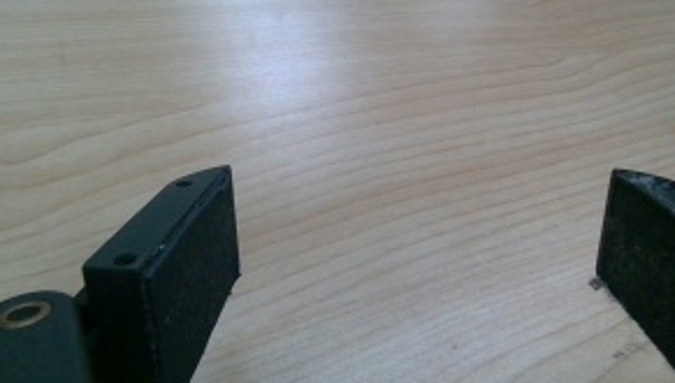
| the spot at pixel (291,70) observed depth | 19.7 centimetres |
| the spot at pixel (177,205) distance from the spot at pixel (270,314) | 5.6 centimetres |
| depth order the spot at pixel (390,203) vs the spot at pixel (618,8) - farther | the spot at pixel (618,8) |
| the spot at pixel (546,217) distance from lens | 16.0 centimetres |
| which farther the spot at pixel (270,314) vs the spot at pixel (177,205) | the spot at pixel (270,314) |
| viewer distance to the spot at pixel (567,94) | 20.9 centimetres |
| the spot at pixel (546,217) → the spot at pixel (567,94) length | 7.6 centimetres |
